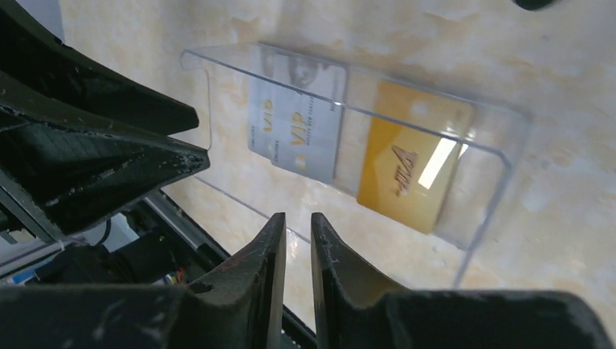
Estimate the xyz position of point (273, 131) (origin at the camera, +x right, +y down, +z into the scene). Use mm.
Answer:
(-28, -35, 283)

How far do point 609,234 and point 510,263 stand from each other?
51 mm

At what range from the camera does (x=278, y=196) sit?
311mm

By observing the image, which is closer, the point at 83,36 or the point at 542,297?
the point at 542,297

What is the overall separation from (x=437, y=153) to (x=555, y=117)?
0.059 meters

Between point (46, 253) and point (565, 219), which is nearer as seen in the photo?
point (565, 219)

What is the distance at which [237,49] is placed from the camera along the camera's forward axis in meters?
0.274

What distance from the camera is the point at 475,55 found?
6.90 inches

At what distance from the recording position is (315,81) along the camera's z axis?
24.1 centimetres

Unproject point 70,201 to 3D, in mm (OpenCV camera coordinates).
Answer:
(-114, 13, 164)

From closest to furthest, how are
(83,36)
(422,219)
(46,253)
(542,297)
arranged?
(542,297), (422,219), (83,36), (46,253)

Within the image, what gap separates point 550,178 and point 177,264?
0.436 metres

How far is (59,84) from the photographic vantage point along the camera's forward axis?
176 mm

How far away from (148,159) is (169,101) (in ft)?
0.152

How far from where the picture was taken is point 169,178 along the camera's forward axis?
0.189 meters

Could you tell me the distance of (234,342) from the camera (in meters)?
0.050

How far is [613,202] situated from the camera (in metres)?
0.163

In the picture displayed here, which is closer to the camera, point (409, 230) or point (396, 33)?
point (396, 33)

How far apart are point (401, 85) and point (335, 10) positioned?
6.3 cm

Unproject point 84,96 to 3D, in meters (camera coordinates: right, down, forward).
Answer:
(-0.120, -0.042, 0.185)

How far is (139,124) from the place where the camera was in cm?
20.6

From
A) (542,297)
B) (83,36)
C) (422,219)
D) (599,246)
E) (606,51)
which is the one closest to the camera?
(542,297)

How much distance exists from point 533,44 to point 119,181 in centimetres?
21.1
